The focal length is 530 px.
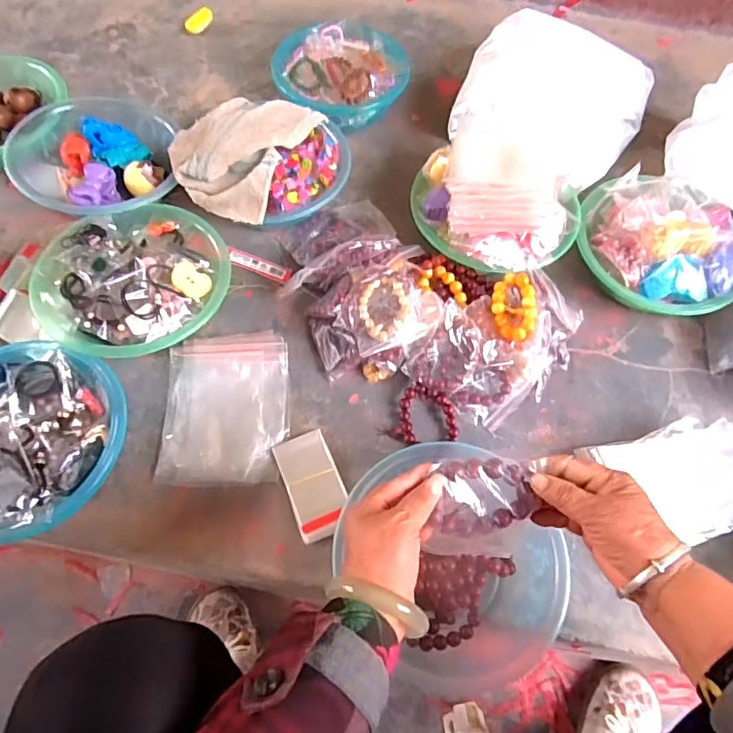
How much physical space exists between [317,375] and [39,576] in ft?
1.590

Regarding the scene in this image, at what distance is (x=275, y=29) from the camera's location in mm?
1048

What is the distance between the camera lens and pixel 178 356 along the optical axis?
695mm

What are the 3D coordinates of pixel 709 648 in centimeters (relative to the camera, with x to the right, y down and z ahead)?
(21.7, 17.8, 33.5)

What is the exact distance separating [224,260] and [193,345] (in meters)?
0.119

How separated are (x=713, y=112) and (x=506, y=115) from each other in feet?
1.170

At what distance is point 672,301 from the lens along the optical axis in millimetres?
719

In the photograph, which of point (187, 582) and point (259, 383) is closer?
point (259, 383)

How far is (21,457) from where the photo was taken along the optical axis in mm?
558

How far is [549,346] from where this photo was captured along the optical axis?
0.672 m

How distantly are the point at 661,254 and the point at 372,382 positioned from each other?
1.367 ft

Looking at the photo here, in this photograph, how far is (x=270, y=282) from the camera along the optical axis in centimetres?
76.6

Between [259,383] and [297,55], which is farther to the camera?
[297,55]

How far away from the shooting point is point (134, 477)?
2.095 ft

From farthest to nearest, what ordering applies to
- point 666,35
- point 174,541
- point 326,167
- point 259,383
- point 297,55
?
point 666,35, point 297,55, point 326,167, point 259,383, point 174,541

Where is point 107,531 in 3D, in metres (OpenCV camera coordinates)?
(-0.296, 0.188, 0.616)

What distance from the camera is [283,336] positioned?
71.3 cm

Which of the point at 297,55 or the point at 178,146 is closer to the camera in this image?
the point at 178,146

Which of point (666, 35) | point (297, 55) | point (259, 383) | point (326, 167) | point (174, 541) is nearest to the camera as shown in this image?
point (174, 541)

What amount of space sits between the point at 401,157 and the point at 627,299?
1.372ft

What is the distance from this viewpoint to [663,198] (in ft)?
2.476

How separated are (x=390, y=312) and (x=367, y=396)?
115 millimetres

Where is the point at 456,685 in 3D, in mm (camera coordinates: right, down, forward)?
(88, 311, 524)
